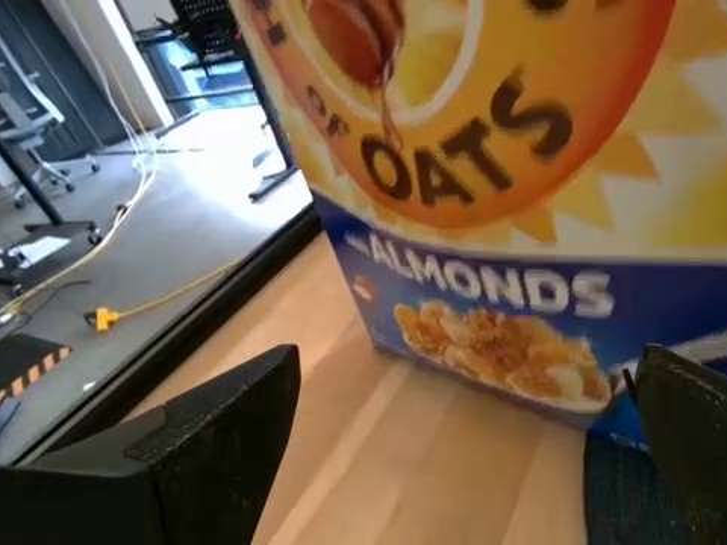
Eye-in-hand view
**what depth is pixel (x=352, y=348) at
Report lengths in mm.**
About 305 millimeters.

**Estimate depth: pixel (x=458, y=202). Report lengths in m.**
About 0.173 meters.

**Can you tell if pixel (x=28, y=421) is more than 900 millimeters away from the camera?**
Yep.

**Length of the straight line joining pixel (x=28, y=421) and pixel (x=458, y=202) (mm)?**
About 2028 millimeters.

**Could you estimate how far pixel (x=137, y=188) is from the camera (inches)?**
About 136.7 inches.

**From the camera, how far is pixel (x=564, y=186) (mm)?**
About 141 millimeters.

